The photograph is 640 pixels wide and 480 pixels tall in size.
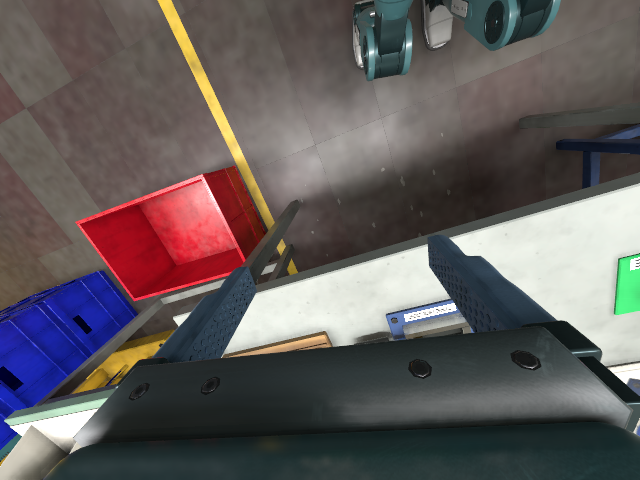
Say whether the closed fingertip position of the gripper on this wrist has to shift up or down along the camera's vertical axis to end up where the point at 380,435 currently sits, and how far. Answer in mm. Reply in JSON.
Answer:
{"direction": "down", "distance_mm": 19}

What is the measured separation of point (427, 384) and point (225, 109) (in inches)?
48.99

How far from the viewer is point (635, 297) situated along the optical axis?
12.26 inches

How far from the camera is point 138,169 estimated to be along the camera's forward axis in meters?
1.19

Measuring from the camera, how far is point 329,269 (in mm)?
347

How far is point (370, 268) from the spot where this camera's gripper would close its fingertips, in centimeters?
18.9

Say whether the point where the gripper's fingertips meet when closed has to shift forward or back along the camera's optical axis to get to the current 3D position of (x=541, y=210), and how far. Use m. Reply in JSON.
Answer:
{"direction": "forward", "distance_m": 0.135}

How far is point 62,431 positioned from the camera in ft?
2.33

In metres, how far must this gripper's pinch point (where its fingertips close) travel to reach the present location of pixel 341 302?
0.22

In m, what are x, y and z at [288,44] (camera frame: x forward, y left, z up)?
(0.942, 0.123, 0.764)

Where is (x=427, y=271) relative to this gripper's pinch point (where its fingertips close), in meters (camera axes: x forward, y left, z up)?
(0.173, -0.135, -0.026)

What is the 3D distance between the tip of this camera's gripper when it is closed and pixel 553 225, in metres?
0.30

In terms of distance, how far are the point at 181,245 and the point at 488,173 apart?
5.116ft

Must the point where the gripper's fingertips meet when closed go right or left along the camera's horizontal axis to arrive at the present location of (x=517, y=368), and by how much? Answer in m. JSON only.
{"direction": "right", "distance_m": 0.030}

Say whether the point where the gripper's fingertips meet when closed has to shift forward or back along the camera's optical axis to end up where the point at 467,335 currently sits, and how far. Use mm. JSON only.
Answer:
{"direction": "back", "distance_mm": 94}

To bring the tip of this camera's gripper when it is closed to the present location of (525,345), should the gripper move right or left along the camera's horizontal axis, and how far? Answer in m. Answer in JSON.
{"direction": "right", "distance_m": 0.035}

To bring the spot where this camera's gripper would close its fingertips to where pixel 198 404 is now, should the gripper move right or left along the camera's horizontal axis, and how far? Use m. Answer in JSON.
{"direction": "left", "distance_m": 0.038}

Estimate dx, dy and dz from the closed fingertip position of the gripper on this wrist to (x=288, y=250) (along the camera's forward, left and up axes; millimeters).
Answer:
(1051, 167, -36)

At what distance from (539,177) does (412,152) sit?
56.7 centimetres

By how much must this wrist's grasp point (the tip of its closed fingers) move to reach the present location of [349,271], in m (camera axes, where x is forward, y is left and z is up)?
(0.183, -0.031, -0.027)
